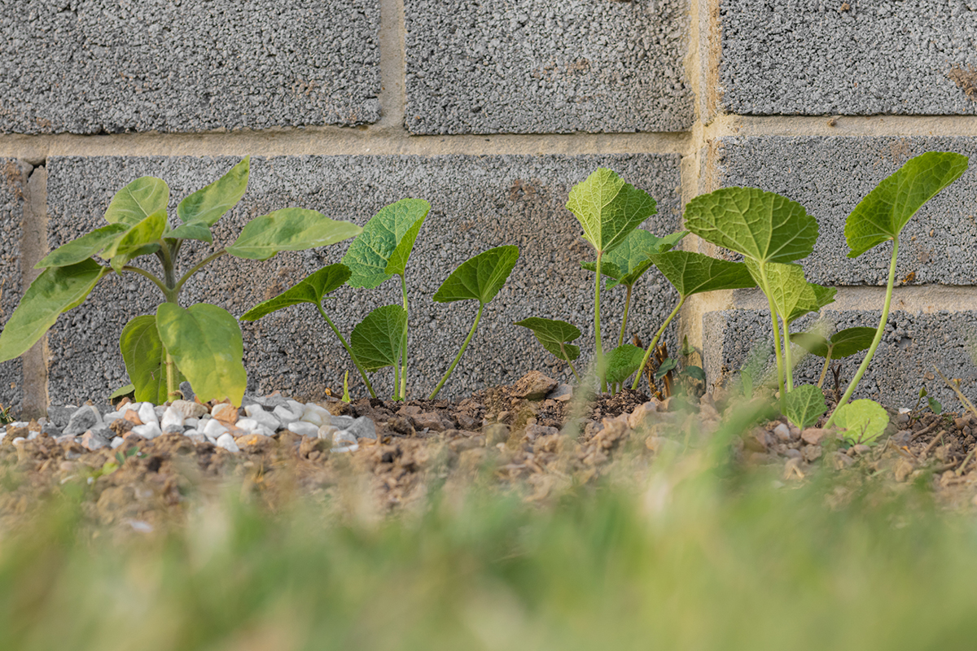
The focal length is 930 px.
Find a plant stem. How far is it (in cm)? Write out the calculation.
Position in the image: (878, 333)
Endpoints: (829, 426), (897, 235)
Size in the image = √((897 − 829)² + (426 − 235)²) = 203 px
True size ≈ 12.0 cm
Depth = focal length × true size / size in the image = 930 × 12.0 / 203 = 55.0 cm
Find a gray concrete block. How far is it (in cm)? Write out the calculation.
Position in the image: (356, 198)
Endpoints: (53, 242), (673, 228)
Size in the image = √((673 − 53)² + (242 − 228)²) = 620 px
True size ≈ 47.3 cm
Depth = focal length × true size / size in the image = 930 × 47.3 / 620 = 71.0 cm
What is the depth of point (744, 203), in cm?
50.4
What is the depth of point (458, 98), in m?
0.708
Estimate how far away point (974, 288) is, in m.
0.689
